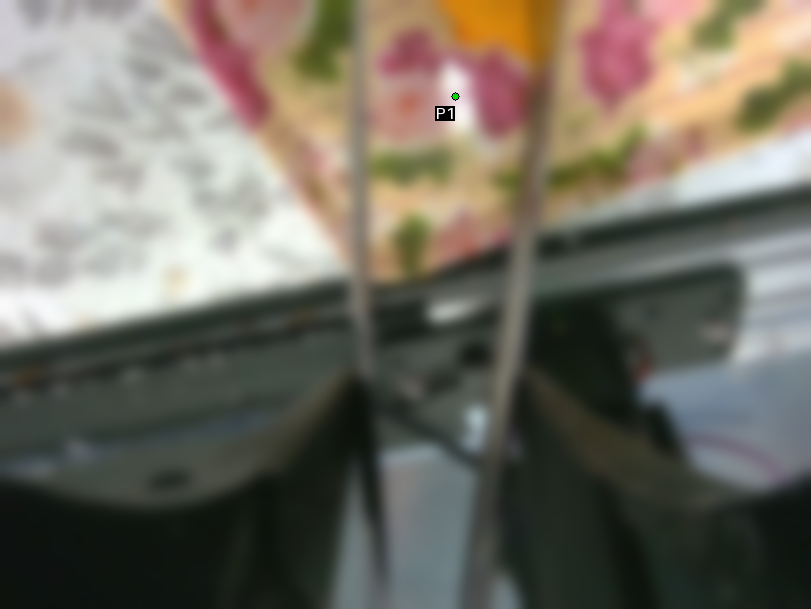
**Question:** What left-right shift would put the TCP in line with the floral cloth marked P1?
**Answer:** 0.7 cm right

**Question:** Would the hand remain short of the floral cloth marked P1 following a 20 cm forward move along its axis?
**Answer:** no

